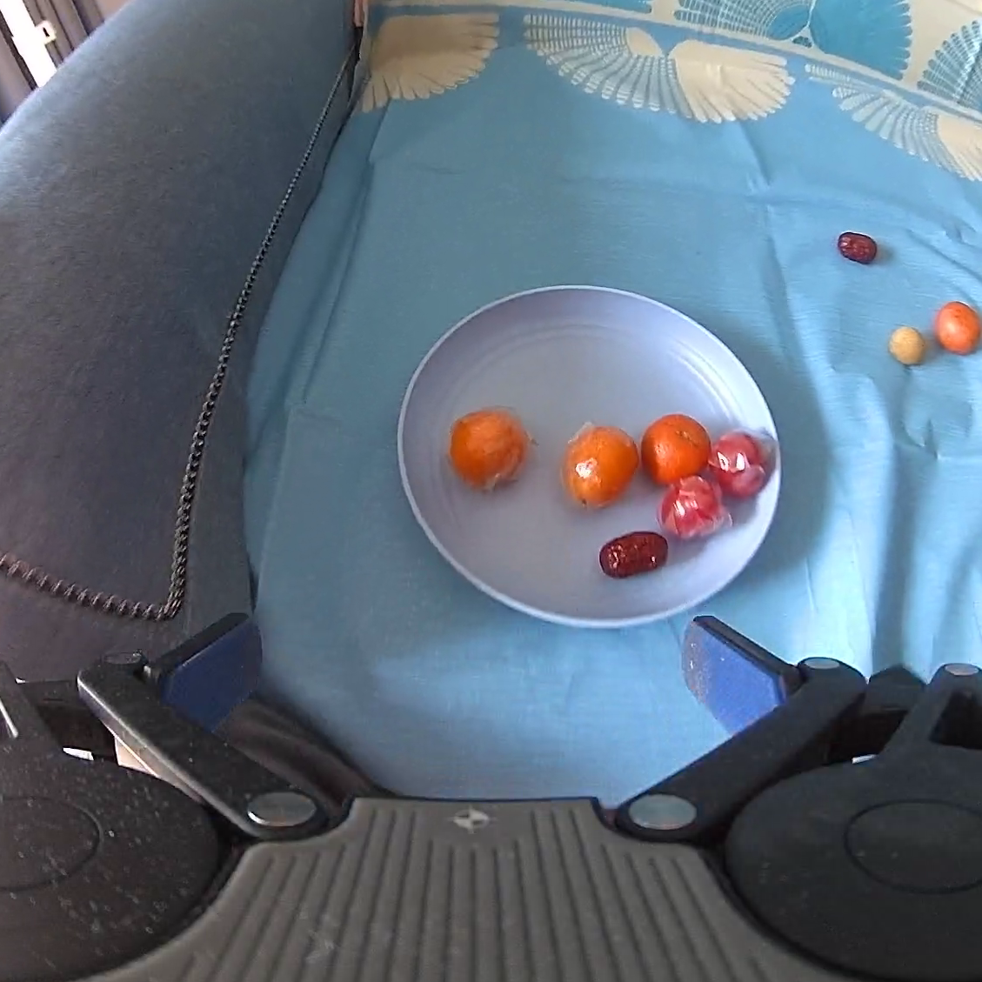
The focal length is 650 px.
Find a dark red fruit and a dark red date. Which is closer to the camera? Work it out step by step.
Dark red fruit: pixel (854, 246), depth ≈ 39.9 cm
Dark red date: pixel (637, 552), depth ≈ 29.6 cm
Compare the depths: 29.6 < 39.9
Closer: dark red date
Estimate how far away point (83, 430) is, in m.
0.224
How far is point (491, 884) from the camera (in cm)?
5.0
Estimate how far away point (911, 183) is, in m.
0.446
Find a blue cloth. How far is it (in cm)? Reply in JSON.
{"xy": [951, 497], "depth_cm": 31.6}
